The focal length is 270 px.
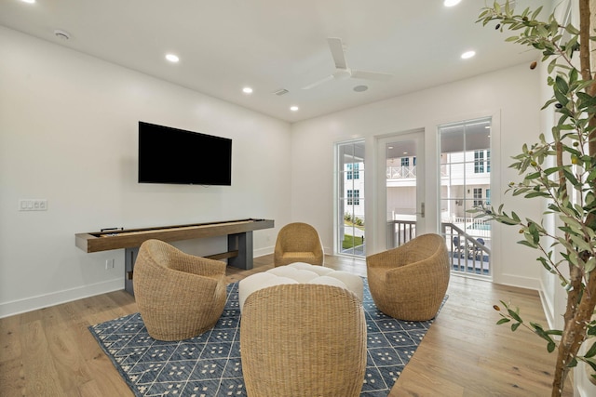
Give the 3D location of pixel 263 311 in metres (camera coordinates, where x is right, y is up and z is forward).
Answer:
(-0.18, -0.57, 1.34)

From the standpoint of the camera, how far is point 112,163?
3424 mm

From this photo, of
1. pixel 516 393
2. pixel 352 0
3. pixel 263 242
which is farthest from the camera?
pixel 263 242

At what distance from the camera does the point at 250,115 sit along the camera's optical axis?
5.16 m

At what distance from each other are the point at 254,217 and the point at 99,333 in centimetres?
315

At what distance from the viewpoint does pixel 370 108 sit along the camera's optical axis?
4840 millimetres

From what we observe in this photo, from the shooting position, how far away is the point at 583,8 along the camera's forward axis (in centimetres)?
85

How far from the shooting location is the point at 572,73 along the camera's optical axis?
778 mm

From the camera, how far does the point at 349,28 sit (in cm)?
275

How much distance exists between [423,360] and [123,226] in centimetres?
366

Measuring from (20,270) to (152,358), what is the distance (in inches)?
82.0

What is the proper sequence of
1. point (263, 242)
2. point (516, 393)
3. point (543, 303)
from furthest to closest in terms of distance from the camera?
point (263, 242) → point (543, 303) → point (516, 393)

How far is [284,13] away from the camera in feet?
8.30

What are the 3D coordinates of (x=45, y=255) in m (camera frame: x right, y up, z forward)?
(-2.79, -0.63, 2.95)

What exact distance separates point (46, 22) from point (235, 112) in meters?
2.62

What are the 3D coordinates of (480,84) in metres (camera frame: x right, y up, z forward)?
(2.56, 1.61, 3.76)

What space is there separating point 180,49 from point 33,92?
160cm

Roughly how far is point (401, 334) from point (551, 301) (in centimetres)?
164

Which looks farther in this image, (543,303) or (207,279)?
(543,303)

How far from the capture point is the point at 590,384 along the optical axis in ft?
4.36

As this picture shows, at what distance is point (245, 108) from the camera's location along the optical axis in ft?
16.6

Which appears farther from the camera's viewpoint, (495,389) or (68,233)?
(68,233)

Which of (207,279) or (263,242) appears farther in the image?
(263,242)
